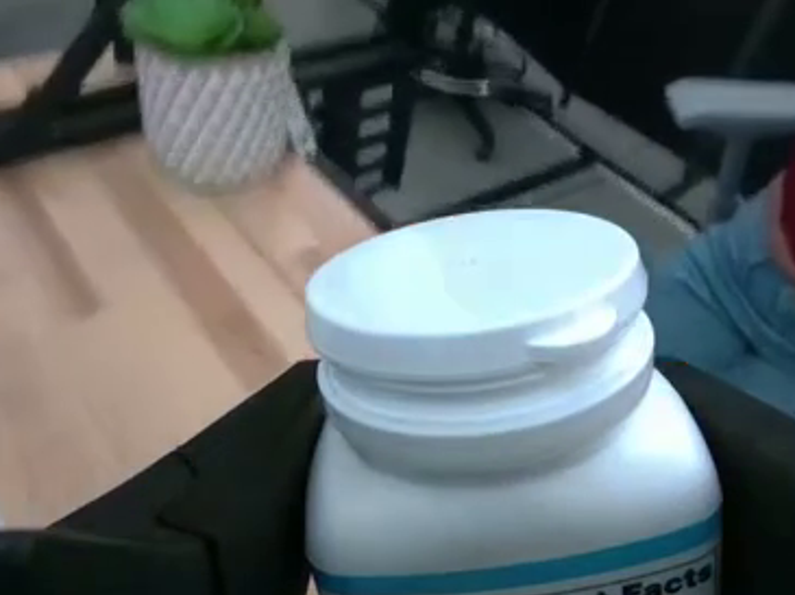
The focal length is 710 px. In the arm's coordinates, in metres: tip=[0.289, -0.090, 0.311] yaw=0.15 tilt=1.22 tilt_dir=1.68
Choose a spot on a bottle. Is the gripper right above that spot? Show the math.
Bottle: pixel (512, 484)
Spot straight below the gripper: (481, 396)
Gap right in the picture ~ -0.001 m
Gap up in the picture ~ -0.029 m
Picture right, in the arm's axes = (cos(yaw), sin(yaw)) = (cos(0.15), sin(0.15)) = (0.989, 0.149)
Picture up, in the arm's axes = (-sin(yaw), cos(yaw)) = (-0.149, 0.989)
Move = gap right * picture right + gap up * picture up = -0.001 * (0.989, 0.149) + (-0.029) * (-0.149, 0.989) = (0.003, -0.029) m
New position = tip + move = (0.289, -0.090) + (0.003, -0.029) = (0.292, -0.119) m
Distance to move = sqrt(0.003**2 + (-0.029)**2) = 0.029 m
Lined up (within 0.02 m)? 0.029 >= 0.02, so no
